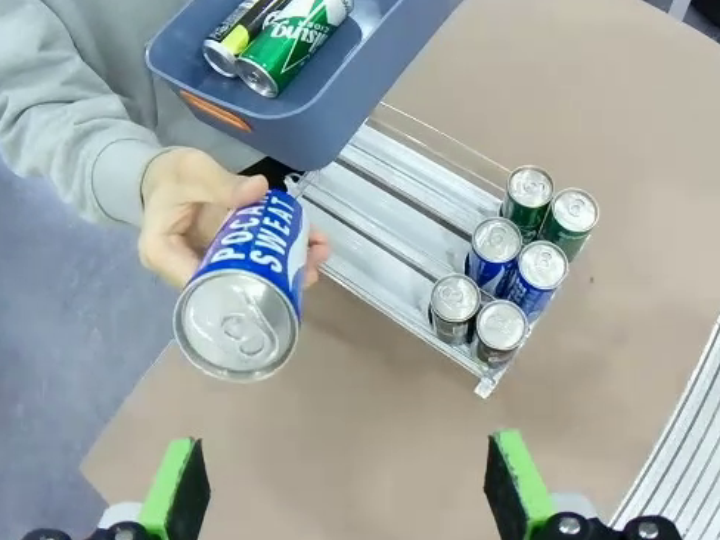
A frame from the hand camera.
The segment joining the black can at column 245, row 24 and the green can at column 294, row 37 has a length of 0.057 m.
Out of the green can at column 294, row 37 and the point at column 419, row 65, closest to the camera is the green can at column 294, row 37.
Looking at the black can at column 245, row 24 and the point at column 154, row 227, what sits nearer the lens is the point at column 154, row 227.
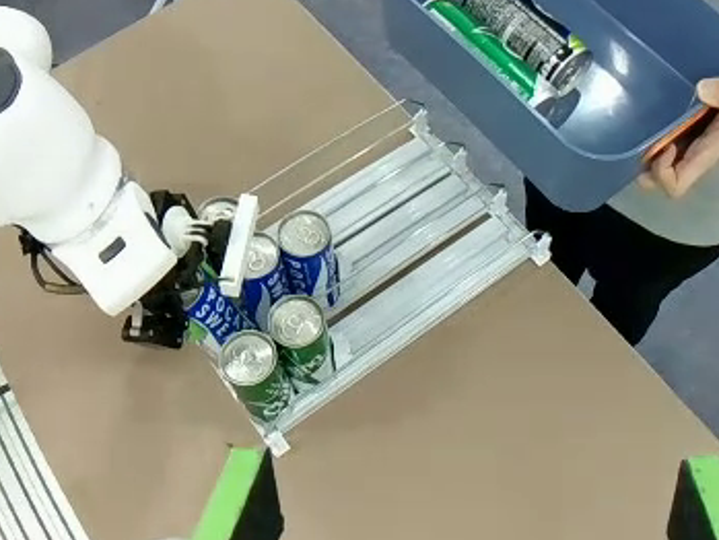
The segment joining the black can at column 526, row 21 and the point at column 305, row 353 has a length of 0.348 m.
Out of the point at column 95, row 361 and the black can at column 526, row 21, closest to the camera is the black can at column 526, row 21.
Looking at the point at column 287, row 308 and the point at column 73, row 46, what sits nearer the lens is the point at column 287, row 308.
